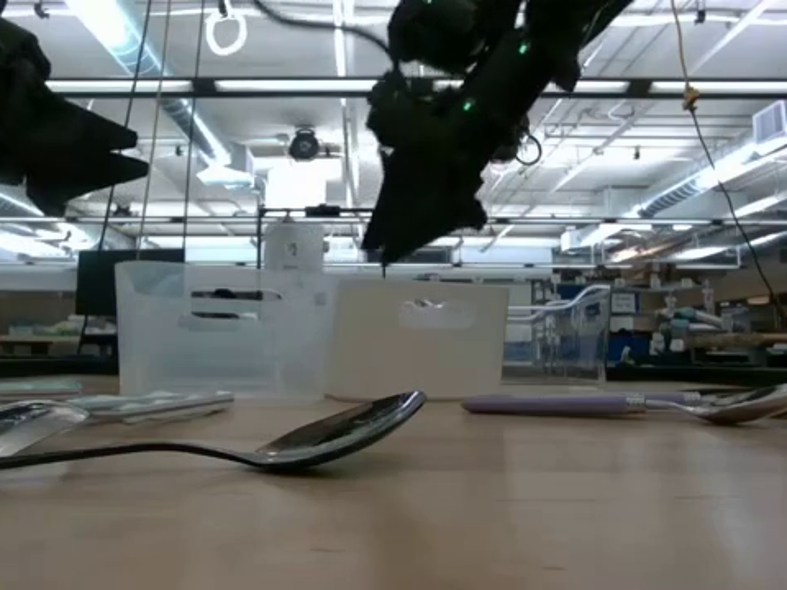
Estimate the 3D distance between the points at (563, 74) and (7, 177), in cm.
43.1
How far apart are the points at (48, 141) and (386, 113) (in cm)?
22.4
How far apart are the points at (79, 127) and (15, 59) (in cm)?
8.5
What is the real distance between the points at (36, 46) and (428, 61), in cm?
30.4
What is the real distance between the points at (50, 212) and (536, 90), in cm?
41.0
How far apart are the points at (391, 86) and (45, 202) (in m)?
0.30
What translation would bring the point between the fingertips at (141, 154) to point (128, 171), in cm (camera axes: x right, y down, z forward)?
-1.7, 0.8, 1.7
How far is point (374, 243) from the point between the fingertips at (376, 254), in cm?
2.6
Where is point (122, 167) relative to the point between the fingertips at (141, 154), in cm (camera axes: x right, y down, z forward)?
-2.3, 0.6, 1.7
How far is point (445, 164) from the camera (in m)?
0.38
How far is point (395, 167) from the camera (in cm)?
41.1
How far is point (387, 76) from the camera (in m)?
0.43
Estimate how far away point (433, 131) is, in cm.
34.8
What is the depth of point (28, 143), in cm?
34.3
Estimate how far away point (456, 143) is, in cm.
41.2
